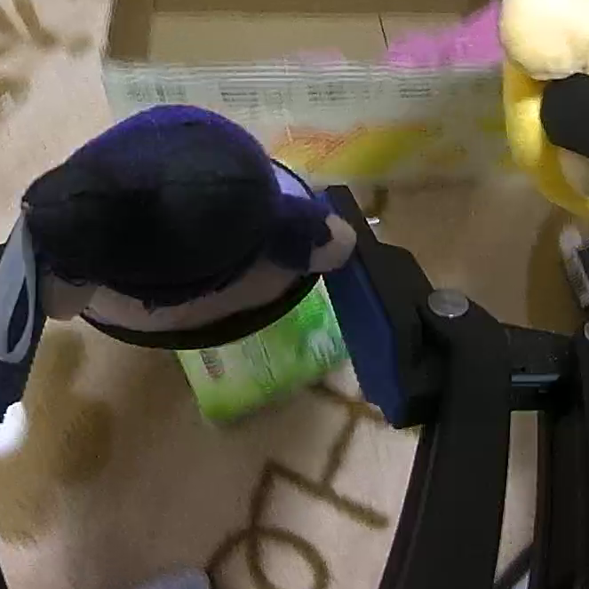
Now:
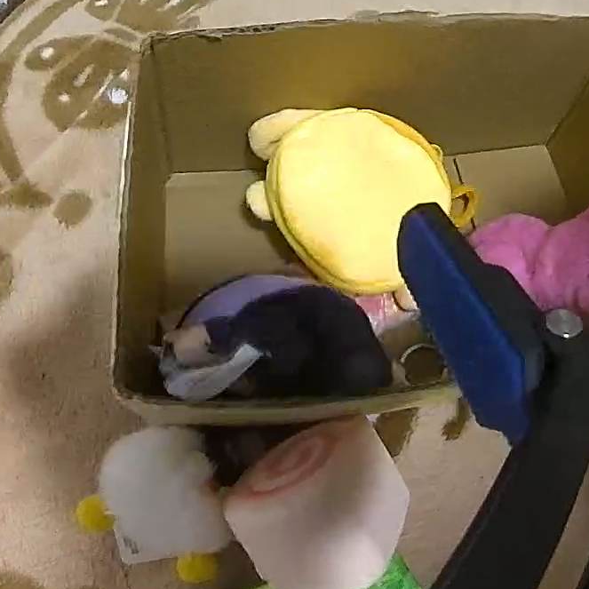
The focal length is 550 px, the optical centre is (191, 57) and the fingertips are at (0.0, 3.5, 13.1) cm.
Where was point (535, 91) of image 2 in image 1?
out of view
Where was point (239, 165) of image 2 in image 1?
[210, 9]
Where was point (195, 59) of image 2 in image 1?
out of view
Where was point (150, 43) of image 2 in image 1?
out of view
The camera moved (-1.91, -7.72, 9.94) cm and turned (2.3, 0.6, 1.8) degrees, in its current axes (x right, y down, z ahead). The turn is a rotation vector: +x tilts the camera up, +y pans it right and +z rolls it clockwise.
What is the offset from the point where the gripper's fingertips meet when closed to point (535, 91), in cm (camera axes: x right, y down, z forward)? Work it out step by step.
Match in image 1: out of view, so can't triangulate
Depth ≈ 25.3 cm
Right of the camera ≈ 18.5 cm
Down from the camera ≈ 1.8 cm
Offset = (right, down, depth) - fingertips = (18.5, 1.8, 25.3) - (0.0, 3.5, 13.1) = (18.5, -1.7, 12.2) cm
If I closed now, would that point be between the fingertips? no
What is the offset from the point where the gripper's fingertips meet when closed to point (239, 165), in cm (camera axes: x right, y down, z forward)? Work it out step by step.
Match in image 1: (210, 9)
Lens distortion: small
Without the rotation = (210, 9) rotated by (-2.3, -0.6, -1.8) degrees = (203, 31)
Parallax in y = 31 - 165 = -134 px
Pixels from centre = 31 - 57 = -26 px
Depth = (focal length × move down - pixels from centre × move ahead) / parallax = (550 × (-7.72) - (-26) × 9.94) / (-134) = (-4246 - (-258.44)) / (-134) = -3987.56 / (-134) = 29.8 cm
Right of the camera ≈ 2.7 cm
Down from the camera ≈ 6.0 cm
Offset = (right, down, depth) - fingertips = (2.7, 6.0, 29.8) - (0.0, 3.5, 13.1) = (2.7, 2.5, 16.7) cm
If I closed now, would that point be between the fingertips? no
